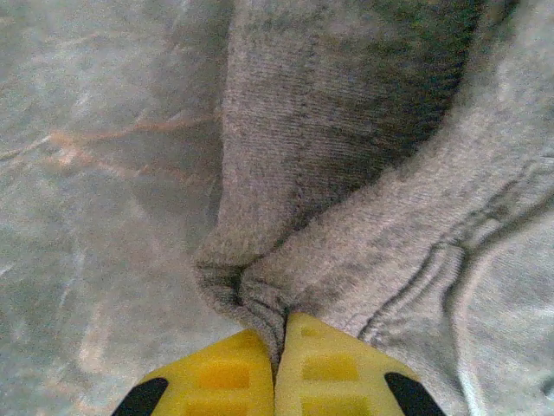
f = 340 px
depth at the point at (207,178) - 3 inches
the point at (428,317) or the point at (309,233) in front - the point at (309,233)
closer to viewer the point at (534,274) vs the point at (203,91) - the point at (203,91)
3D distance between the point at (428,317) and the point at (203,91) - 4 inches
